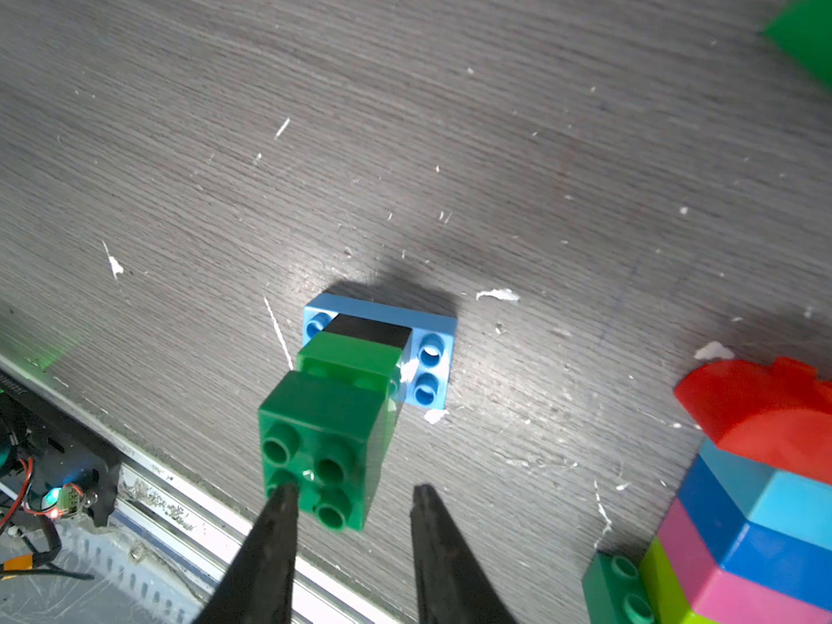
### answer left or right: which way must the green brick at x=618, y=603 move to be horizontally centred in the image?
Left

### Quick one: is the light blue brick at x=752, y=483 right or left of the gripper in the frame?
Right

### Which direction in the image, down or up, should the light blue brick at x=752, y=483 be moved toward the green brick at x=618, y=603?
Down

